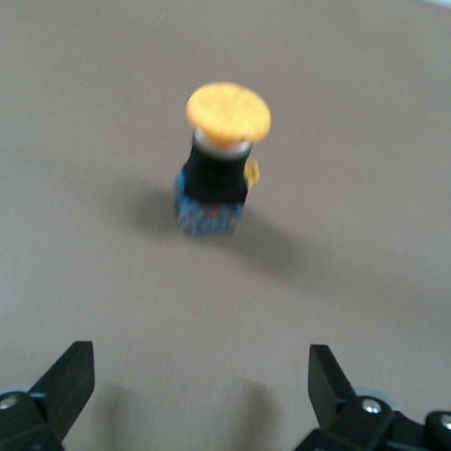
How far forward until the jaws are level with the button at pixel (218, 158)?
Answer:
Roughly 0.6 inches ahead of the tips.
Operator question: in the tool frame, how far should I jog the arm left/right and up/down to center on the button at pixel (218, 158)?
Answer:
Shift 0.3 inches right and 3.7 inches up.
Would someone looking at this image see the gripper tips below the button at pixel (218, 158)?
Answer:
Yes.
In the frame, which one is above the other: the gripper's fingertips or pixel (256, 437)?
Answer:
In the frame, the gripper's fingertips are above pixel (256, 437).
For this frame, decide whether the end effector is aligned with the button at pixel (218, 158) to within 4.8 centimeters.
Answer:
no
